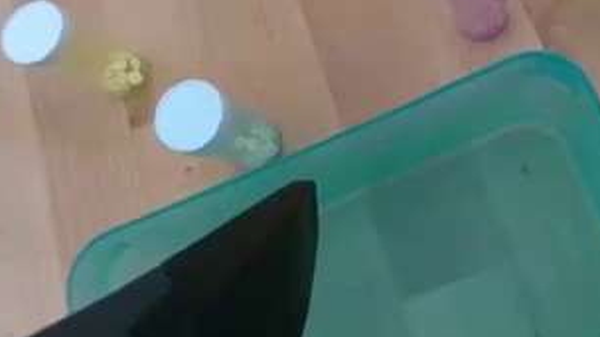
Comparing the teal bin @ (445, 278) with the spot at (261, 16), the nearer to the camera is the teal bin @ (445, 278).
